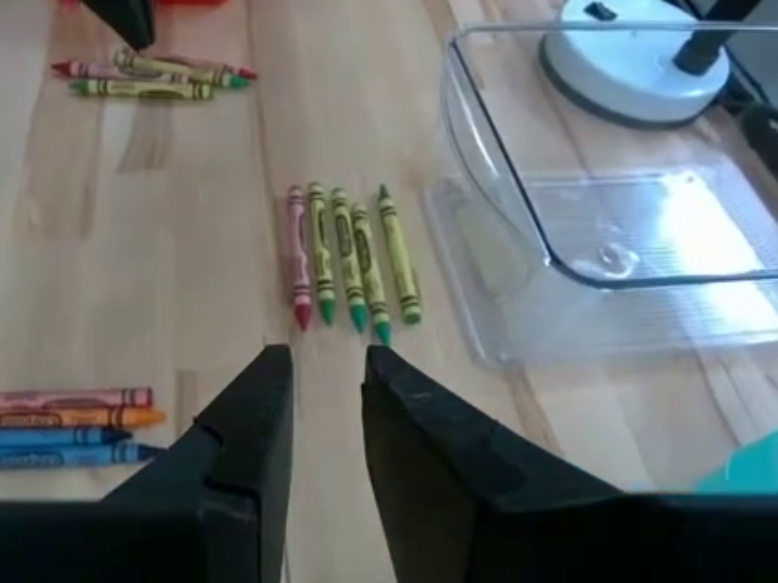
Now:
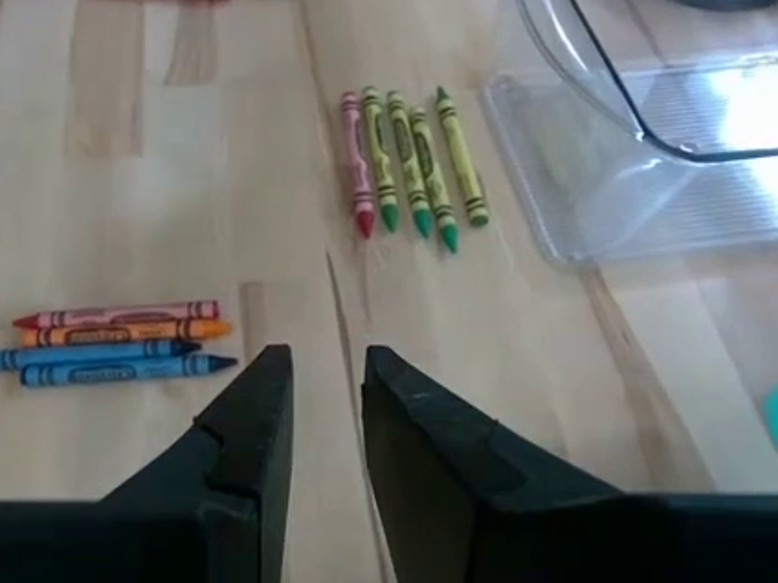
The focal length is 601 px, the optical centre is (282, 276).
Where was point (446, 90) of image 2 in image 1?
[388, 189]
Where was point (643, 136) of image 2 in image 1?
[549, 261]
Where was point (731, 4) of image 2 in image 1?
[649, 124]
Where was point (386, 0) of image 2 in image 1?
[337, 100]
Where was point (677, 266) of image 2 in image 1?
[597, 370]
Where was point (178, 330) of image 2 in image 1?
[110, 418]
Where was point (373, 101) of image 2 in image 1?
[318, 197]
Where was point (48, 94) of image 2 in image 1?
[3, 171]
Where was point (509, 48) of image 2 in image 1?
[449, 152]
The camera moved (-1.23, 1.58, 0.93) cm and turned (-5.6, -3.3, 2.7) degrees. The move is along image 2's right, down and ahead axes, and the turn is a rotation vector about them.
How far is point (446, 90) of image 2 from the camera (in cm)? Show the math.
In image 1: (388, 189)
Lens distortion: small
With the camera's turn undone = (388, 189) rotated by (5.6, 3.3, -2.7) degrees = (421, 121)
Shift in y = 121 − 90 = 31 px
Pixels from centre = 121 − 276 = -155 px
Depth = (focal length × move down − pixels from centre × move ahead) / shift = (601 × 1.58 − (-155) × 0.93) / 31 = (949.58 − (-144.15)) / 31 = 1093.73 / 31 = 35.3 cm
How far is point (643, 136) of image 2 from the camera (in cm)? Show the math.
In image 1: (549, 261)
Lens distortion: small
With the camera's turn undone = (549, 261) rotated by (5.6, 3.3, -2.7) degrees = (592, 187)
Shift in x = 592 − 643 = -51 px
Pixels from centre = 592 − 282 = 310 px
Depth = (focal length × move right − pixels from centre × move ahead) / shift = (601 × (-1.23) − 310 × 0.93) / (-51) = (-739.23 − 288.3) / (-51) = -1027.53 / (-51) = 20.1 cm
